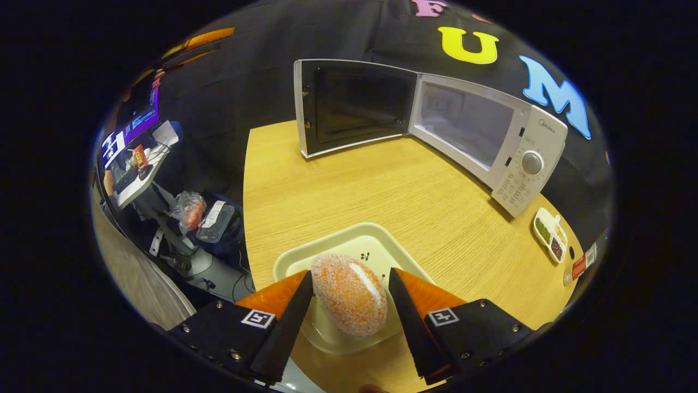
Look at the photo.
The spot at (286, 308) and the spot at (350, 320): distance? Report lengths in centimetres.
5.1cm
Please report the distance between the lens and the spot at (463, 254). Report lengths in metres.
0.194m
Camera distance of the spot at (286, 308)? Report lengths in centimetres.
8.2cm
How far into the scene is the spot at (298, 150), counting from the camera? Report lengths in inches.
15.1in
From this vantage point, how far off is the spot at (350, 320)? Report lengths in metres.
0.100m
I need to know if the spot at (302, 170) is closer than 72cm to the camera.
yep
